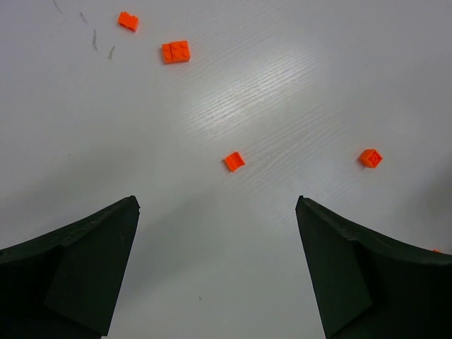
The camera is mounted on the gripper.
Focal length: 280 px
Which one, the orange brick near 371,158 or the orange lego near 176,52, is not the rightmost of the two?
the orange lego
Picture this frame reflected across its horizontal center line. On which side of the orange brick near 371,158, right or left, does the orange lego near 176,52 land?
left
